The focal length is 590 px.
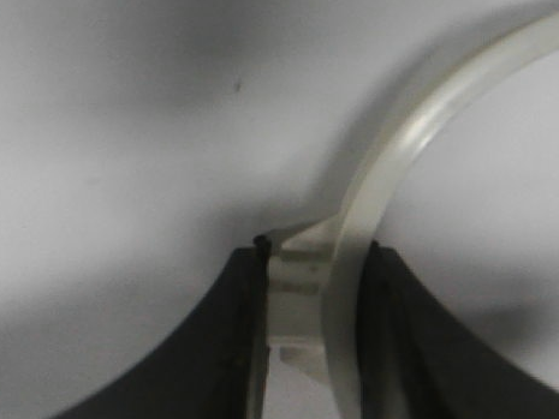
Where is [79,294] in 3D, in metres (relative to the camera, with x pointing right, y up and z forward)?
(-0.041, -0.017, 0.125)

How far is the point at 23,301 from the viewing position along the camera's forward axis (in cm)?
12.3

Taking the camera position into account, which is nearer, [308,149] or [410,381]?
[410,381]

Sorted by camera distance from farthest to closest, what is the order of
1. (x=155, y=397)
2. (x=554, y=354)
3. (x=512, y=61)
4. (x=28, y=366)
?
(x=554, y=354)
(x=28, y=366)
(x=512, y=61)
(x=155, y=397)

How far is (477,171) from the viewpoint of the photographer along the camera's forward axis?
13.6 centimetres

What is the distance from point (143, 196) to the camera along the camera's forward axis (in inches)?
4.83

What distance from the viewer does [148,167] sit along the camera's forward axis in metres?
0.121

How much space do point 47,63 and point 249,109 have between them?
0.129 ft

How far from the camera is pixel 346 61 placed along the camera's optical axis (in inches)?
4.86

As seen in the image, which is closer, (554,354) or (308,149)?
(308,149)

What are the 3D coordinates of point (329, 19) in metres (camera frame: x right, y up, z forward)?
(0.011, 0.040, 0.120)

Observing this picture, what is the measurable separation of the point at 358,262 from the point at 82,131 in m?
0.060

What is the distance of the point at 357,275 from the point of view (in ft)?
0.382

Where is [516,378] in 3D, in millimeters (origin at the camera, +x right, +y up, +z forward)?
(30, -21, 76)

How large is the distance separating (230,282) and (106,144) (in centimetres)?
3.9

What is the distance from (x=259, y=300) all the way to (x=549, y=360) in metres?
0.090

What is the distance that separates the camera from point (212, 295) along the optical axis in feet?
0.331

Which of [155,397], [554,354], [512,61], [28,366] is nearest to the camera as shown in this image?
[155,397]

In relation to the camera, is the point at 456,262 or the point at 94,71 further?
the point at 456,262

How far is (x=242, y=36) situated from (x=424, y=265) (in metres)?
0.068

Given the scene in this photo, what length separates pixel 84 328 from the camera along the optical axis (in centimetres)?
12.7

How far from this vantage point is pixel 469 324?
0.481 ft

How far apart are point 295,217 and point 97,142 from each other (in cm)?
4.4
